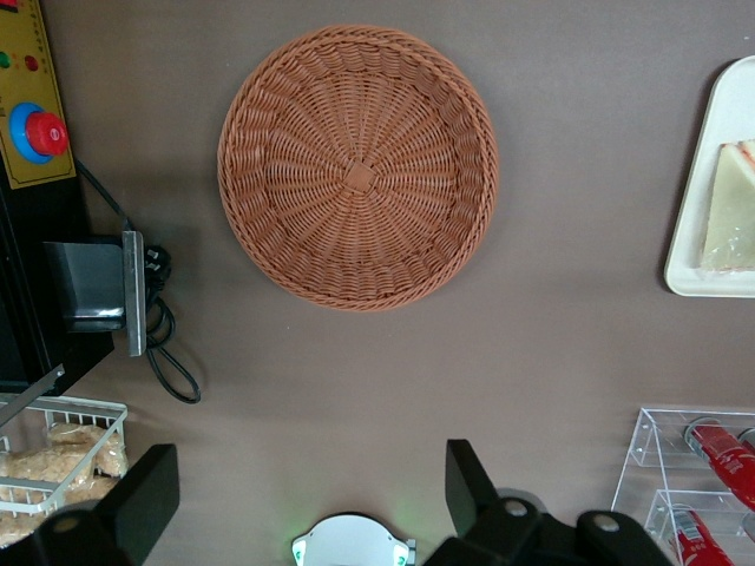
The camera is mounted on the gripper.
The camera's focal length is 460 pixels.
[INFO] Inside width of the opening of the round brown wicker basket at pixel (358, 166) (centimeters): 27.5 centimeters
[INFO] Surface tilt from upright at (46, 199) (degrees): 3°
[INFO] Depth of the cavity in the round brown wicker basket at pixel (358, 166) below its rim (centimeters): 4.5 centimeters
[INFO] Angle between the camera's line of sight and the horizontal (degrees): 69°
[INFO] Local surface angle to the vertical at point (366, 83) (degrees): 83°
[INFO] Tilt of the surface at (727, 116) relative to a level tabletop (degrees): 0°
